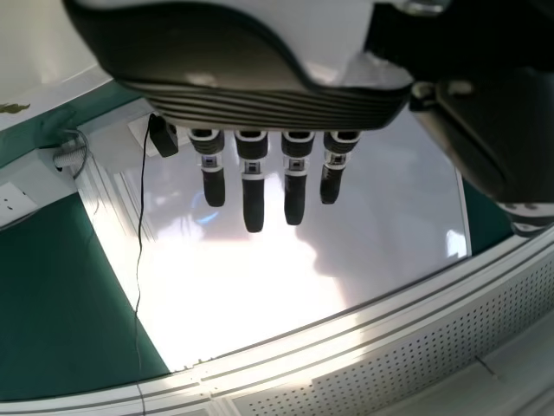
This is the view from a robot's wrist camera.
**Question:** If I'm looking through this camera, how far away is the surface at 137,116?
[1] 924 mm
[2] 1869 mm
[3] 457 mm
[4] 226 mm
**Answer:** [3]

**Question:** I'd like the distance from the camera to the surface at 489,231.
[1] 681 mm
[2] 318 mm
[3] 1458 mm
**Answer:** [1]

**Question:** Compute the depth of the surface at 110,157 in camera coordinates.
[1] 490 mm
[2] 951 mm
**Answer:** [1]

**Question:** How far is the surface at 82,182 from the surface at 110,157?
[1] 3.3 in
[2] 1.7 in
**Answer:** [1]

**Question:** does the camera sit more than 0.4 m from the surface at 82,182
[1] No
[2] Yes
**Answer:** [2]

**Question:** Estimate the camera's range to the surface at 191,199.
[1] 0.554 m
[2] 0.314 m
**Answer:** [1]

